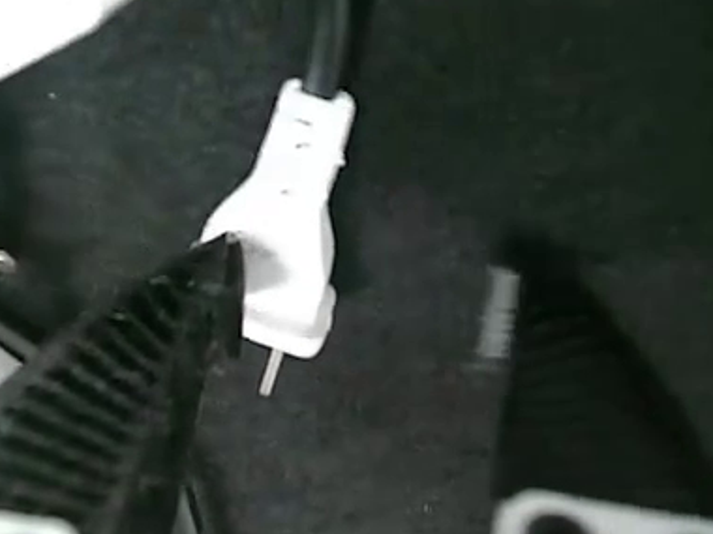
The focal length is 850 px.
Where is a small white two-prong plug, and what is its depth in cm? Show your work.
Pixel: (288, 240)
Endpoints: (205, 229), (332, 242)
Apparent size = √((332 − 205)² + (242 − 229)²) = 128 px
Actual size ≈ 1.8 cm
Depth = focal length × actual size / apparent size = 850 × 1.8 / 128 = 12.0 cm
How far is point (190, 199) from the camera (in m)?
0.121
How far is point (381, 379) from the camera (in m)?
0.141
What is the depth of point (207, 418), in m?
0.152
